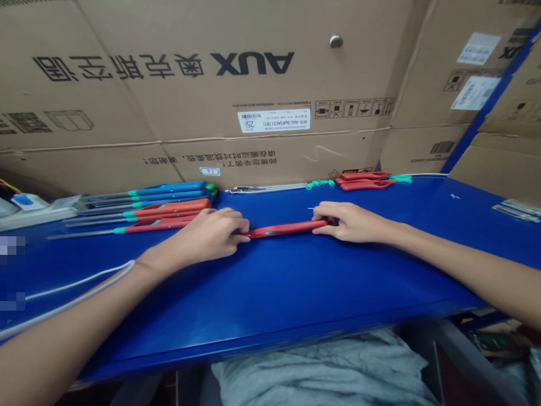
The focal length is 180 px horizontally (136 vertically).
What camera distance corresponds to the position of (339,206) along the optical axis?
0.260 metres

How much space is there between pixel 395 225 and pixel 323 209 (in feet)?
0.333

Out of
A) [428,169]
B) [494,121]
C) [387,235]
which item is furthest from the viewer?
[428,169]

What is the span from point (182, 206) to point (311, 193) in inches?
11.80

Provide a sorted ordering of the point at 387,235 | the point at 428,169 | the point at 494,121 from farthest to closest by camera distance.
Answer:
the point at 428,169, the point at 494,121, the point at 387,235

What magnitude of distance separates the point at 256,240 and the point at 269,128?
11.69 inches

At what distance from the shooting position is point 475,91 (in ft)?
1.127

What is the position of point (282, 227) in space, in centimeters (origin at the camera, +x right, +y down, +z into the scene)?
(2.2, 5.4, 29.2)

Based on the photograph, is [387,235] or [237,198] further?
[237,198]

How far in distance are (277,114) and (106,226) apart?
1.490 ft

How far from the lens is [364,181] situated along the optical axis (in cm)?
44.6

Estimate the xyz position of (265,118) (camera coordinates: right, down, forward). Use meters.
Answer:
(-0.007, -0.224, 0.364)

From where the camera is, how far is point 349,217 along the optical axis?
0.799ft

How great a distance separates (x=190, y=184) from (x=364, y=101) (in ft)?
1.384

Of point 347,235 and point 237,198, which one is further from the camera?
point 237,198

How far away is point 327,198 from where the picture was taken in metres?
0.464

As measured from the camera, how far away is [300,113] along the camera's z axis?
0.358 meters

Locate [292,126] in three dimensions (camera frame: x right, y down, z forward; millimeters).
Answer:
(48, -213, 377)

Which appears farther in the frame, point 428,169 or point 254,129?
point 428,169

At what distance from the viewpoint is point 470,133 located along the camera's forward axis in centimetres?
40.3

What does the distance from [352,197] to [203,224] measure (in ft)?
1.224

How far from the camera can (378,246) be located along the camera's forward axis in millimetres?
277

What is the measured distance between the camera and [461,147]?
1.421 ft
